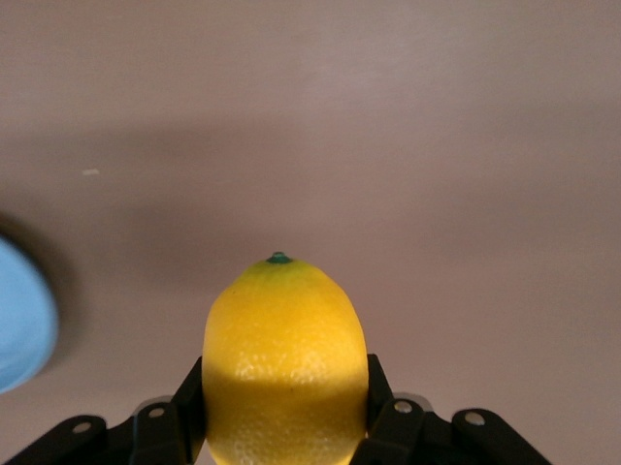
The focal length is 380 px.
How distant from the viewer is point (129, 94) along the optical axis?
0.312 meters

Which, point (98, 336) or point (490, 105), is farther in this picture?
point (98, 336)

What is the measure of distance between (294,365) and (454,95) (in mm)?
308

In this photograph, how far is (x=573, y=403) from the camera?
489 millimetres

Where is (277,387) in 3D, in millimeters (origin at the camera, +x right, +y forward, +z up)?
(-11, 113, -46)

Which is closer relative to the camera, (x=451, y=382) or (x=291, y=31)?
(x=291, y=31)

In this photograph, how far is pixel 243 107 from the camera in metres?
0.324

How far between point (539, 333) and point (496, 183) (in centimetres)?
20.3

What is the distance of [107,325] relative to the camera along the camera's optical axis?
0.386 metres

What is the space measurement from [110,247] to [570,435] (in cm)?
62.5

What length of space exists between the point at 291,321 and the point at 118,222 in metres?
0.291

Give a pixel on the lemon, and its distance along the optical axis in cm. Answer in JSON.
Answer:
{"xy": [284, 364], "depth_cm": 11.4}

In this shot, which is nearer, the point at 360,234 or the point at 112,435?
the point at 112,435

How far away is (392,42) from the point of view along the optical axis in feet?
1.040

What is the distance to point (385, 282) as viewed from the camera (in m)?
0.398

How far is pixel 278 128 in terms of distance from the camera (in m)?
0.333

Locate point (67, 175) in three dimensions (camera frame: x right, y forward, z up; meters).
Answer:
(-0.218, 0.331, 0.052)

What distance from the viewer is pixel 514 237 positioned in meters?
0.394
